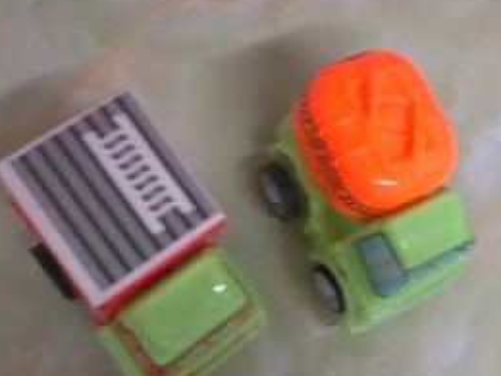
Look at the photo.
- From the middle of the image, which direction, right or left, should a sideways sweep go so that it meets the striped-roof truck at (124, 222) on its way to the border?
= left
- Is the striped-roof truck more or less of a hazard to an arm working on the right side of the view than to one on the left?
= less
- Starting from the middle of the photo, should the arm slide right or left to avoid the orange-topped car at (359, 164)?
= left
